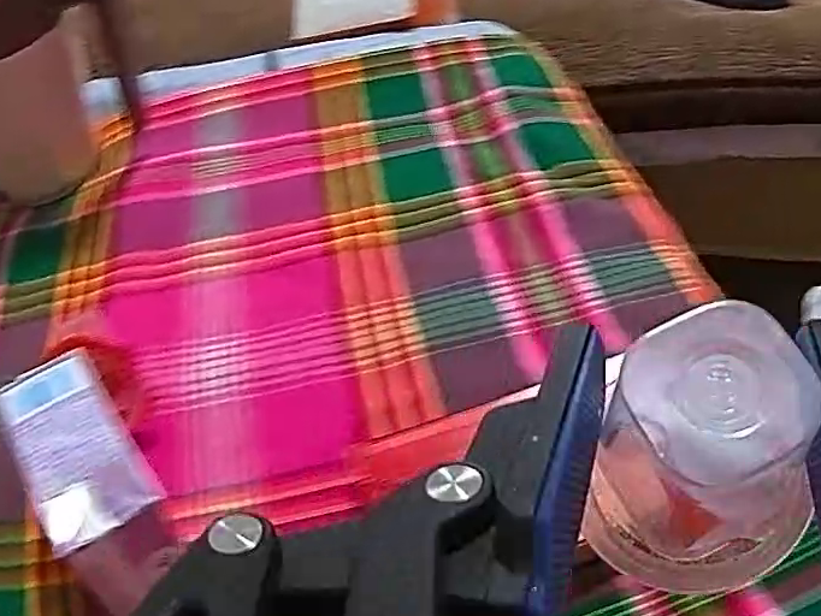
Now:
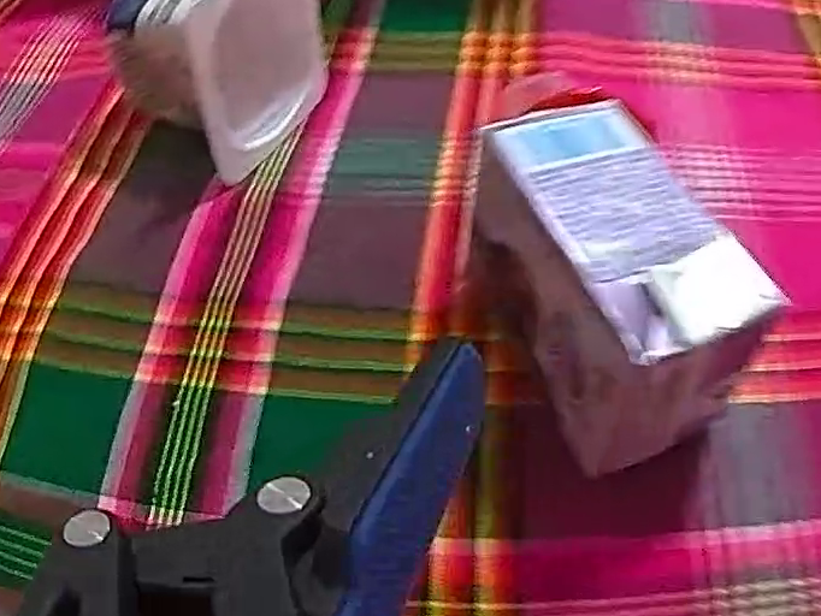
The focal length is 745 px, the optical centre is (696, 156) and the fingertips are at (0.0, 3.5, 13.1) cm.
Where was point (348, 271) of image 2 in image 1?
out of view
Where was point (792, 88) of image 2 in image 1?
[303, 256]
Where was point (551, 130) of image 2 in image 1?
[34, 384]
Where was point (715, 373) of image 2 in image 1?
[138, 553]
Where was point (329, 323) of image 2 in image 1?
out of view
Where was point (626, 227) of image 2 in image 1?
[62, 457]
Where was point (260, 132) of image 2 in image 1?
out of view
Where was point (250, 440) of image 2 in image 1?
out of view
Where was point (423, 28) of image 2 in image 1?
[34, 274]
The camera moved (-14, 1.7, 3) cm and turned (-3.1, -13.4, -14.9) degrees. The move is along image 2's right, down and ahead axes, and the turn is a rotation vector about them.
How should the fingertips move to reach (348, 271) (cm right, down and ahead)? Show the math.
In image 1: out of view, so can't triangulate
Depth ≈ 18.6 cm
Right of the camera ≈ -9.5 cm
Down from the camera ≈ 3.1 cm
From the fingertips = (right, down, depth) - fingertips = (-9.5, 3.1, 18.6) - (0.0, 3.5, 13.1) = (-9.5, -0.4, 5.5) cm
Between the fingers? no
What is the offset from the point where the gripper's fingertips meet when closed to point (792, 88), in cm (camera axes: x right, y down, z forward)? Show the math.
In image 1: (303, 256)
Lens distortion: too large to triangulate
Depth ≈ 28.8 cm
Right of the camera = (x - centre x) × depth / focal length = (792 - 696) × 28.8 / 745 = 3.7 cm
Down from the camera = (y - centre y) × depth / focal length = (88 - 156) × 28.8 / 745 = -2.6 cm
From the fingertips = (right, down, depth) - fingertips = (3.7, -2.6, 28.8) - (0.0, 3.5, 13.1) = (3.7, -6.1, 15.7) cm
Between the fingers? no
